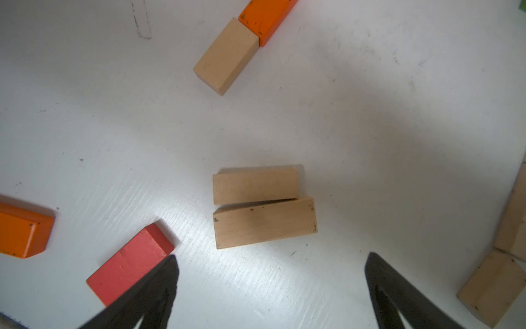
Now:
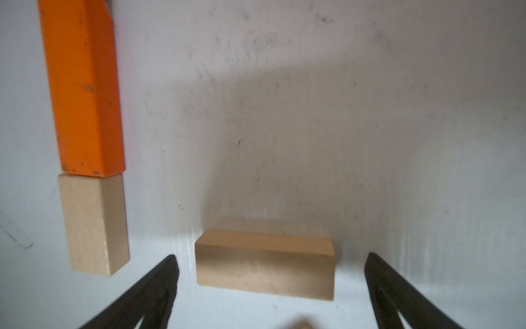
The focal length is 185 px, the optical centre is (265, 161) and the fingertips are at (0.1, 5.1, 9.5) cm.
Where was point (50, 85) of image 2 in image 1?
out of view
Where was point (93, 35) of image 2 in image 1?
out of view
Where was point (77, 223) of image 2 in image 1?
[224, 48]
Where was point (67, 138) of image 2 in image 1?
[257, 7]
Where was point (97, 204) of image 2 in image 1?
[247, 47]
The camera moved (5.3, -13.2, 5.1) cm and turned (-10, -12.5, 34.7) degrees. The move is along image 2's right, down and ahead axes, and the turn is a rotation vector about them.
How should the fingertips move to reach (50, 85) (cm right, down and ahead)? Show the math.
In image 1: out of view, so can't triangulate
Depth ≈ 10.1 cm
Right of the camera ≈ -11.8 cm
Down from the camera ≈ -3.9 cm
Offset = (right, down, depth) - fingertips = (-11.8, -3.9, 10.1) - (0.1, 5.1, 9.5) = (-11.9, -9.0, 0.6) cm
Between the fingers? no
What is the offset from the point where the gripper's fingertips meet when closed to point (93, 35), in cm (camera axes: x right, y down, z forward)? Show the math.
In image 1: out of view, so can't triangulate
Depth ≈ 9.6 cm
Right of the camera ≈ -9.0 cm
Down from the camera ≈ -6.1 cm
Offset = (right, down, depth) - fingertips = (-9.0, -6.1, 9.6) - (0.1, 5.1, 9.5) = (-9.1, -11.2, 0.1) cm
Between the fingers? no
